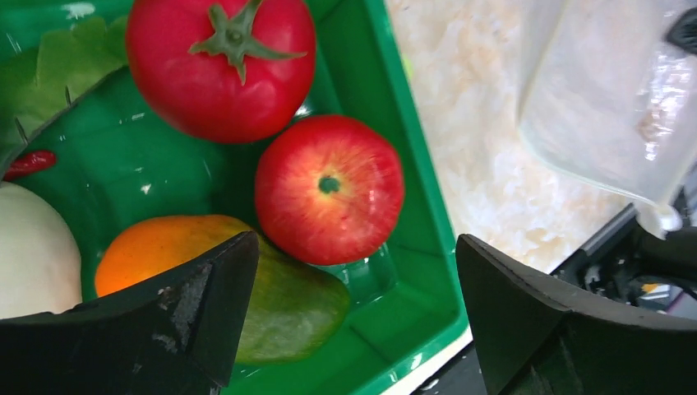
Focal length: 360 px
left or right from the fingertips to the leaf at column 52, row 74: left
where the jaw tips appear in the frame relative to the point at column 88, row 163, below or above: below
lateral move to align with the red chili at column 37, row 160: left: 14.4 centimetres
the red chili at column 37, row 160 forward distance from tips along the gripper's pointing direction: 3.4 centimetres
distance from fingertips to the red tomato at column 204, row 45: 9.7 centimetres
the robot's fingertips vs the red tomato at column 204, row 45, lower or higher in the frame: lower
